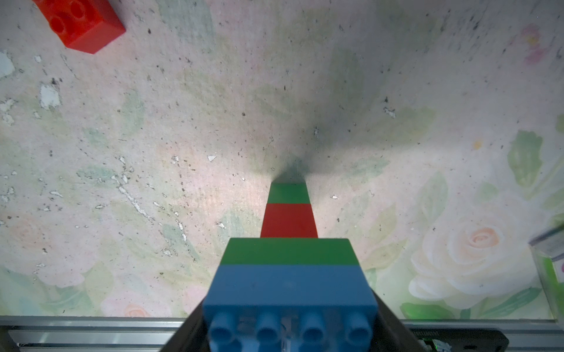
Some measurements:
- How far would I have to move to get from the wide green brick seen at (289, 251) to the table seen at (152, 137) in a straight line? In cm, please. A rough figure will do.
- ~15 centimetres
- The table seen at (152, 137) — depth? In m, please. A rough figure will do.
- ~0.17 metres
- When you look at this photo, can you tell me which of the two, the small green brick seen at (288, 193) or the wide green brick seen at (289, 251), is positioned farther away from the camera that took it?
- the small green brick
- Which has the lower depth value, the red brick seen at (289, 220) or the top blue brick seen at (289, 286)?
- the top blue brick
